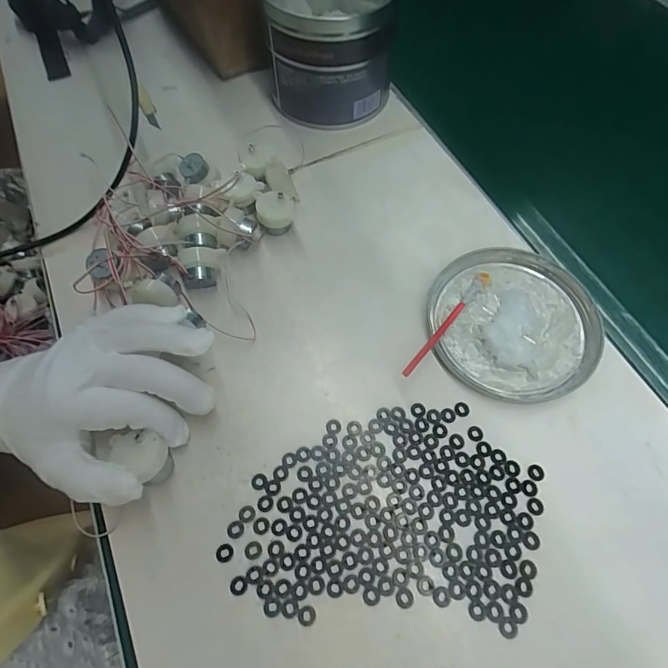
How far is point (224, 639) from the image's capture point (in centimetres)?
23.3

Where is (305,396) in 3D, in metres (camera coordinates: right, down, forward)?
(-0.021, 0.046, 0.301)

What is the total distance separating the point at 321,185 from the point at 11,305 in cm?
41.6

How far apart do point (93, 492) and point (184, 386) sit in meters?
0.076

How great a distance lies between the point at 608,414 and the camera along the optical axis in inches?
11.46

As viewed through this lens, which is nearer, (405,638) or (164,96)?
(405,638)

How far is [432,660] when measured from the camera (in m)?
0.232

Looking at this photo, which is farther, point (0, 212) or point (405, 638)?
point (0, 212)

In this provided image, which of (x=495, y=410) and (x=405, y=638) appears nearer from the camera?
(x=405, y=638)

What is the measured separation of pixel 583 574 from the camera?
253 millimetres

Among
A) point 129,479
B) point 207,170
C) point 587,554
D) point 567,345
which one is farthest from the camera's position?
point 207,170

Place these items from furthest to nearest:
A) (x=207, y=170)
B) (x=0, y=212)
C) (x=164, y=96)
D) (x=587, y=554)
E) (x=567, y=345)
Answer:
(x=0, y=212) > (x=164, y=96) > (x=207, y=170) > (x=567, y=345) > (x=587, y=554)

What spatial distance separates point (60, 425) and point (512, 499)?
0.287 m

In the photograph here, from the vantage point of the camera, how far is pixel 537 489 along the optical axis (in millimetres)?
272

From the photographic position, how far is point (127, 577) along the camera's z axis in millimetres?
245

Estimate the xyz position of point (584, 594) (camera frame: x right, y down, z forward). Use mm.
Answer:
(153, 159, 248)

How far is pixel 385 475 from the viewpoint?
0.275 meters

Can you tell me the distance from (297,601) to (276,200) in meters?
0.293

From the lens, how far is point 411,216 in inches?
14.24

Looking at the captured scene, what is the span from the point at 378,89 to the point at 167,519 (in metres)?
0.422

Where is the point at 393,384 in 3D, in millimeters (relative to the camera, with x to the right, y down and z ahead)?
(45, 38, 305)

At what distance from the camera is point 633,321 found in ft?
1.089

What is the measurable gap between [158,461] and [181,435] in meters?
0.027
